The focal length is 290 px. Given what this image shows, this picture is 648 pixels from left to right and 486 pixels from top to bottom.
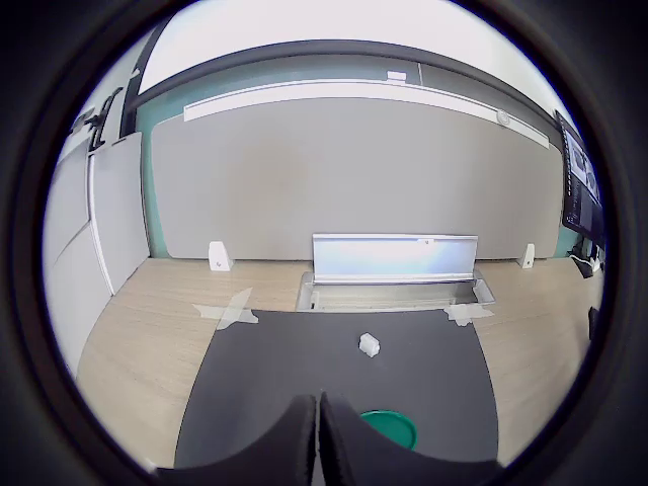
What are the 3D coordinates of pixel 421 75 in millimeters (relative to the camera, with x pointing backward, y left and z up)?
(-394, -178, 331)

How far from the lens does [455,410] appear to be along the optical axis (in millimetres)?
241

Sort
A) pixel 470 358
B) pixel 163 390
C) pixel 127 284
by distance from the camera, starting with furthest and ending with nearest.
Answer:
pixel 127 284 > pixel 470 358 > pixel 163 390

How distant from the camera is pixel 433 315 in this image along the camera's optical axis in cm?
40.4

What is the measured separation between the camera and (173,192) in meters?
0.48

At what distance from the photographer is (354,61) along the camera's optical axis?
1.300 ft

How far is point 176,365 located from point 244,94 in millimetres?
438

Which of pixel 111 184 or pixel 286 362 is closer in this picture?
pixel 286 362

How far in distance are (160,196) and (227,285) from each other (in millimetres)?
243

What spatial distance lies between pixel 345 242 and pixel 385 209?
0.291ft

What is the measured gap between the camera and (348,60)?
15.60 inches

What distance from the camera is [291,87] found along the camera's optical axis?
0.38 metres

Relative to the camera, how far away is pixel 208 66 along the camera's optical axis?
0.38 m

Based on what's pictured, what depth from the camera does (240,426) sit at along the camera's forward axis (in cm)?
24.0

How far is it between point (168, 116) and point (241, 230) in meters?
0.34

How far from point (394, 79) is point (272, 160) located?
270 mm

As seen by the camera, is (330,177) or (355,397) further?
(330,177)

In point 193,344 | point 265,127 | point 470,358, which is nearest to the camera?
point 470,358

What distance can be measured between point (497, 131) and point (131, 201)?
80.0cm

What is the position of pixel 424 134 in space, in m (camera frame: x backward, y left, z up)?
(-0.403, -0.159, 0.191)

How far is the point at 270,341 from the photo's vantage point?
0.37 metres

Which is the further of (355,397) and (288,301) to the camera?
(288,301)

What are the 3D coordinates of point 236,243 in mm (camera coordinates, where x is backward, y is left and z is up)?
(-525, 171, 14)
